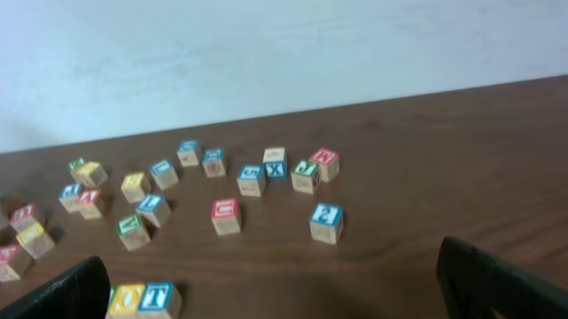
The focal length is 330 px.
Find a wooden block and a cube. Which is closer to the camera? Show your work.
Wooden block: at (161, 303), depth ~ 31.1 cm
Cube: at (252, 182), depth ~ 43.8 cm
Comparison: 31.1 < 43.8
Closer to the camera: wooden block
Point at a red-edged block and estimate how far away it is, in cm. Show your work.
Location: (226, 213)
Edge pixels: (223, 199), (228, 233)
Apparent size = sqrt((228 - 223)**2 + (233 - 199)**2) = 34 px
Real size ~ 4.2 cm
Distance from the camera = focal length * real size / apparent size = 330 * 4.2 / 34 = 40.8 cm
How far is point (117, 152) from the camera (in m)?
0.622
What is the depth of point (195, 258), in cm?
38.6
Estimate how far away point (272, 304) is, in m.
0.322
